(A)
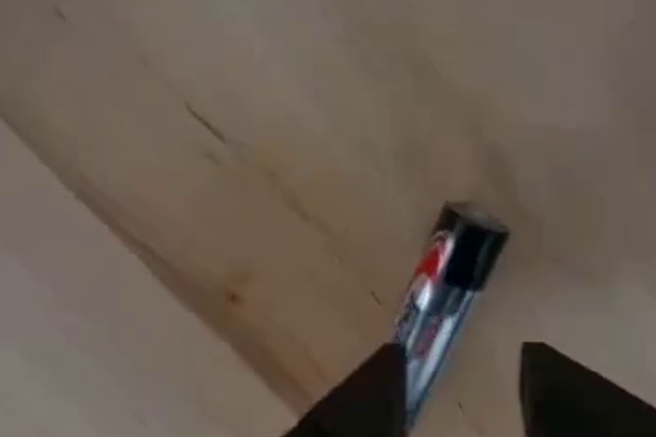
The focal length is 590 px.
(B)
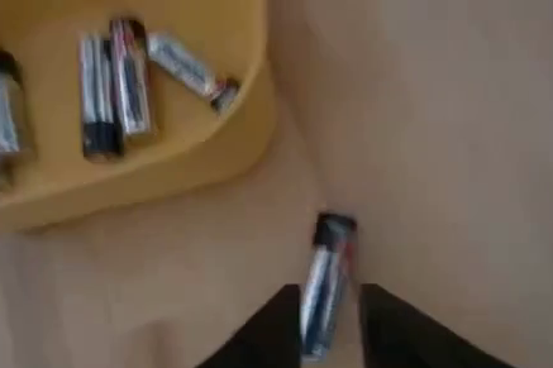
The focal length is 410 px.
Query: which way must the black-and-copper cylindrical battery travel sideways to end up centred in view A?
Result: left
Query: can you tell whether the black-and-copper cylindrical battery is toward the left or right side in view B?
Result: left
